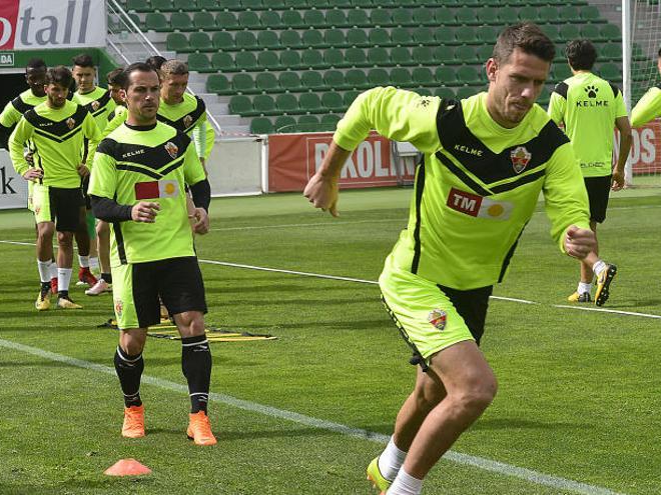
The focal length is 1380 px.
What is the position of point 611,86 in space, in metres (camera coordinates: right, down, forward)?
(2.68, -1.54, 13.21)

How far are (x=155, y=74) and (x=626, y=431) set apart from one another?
3.16m

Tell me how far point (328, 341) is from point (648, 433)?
3.95 meters

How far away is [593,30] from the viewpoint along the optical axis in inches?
1491

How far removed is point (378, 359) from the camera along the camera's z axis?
387 inches

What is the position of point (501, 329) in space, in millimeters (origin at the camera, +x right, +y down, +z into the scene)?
(1371, 659, 11115)

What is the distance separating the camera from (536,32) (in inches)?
208

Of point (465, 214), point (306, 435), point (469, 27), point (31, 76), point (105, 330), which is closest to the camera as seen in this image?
point (465, 214)

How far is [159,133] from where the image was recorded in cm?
771

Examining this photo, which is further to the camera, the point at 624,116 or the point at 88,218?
the point at 88,218

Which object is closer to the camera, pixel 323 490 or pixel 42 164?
pixel 323 490

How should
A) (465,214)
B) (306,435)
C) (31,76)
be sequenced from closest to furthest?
(465,214) → (306,435) → (31,76)

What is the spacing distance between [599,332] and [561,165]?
5.44 meters

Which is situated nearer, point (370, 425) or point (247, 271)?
point (370, 425)

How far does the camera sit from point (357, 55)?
35.6 metres

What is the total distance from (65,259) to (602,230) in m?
8.74

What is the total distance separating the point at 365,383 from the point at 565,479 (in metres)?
2.77

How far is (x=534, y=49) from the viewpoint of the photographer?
17.1 feet

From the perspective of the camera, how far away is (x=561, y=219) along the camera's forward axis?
5434 mm

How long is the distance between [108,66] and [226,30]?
5048 millimetres

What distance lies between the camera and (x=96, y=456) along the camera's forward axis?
22.8ft

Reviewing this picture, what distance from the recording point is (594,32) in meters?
37.9

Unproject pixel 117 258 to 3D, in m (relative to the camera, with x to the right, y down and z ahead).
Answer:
(-1.16, 0.06, 7.57)
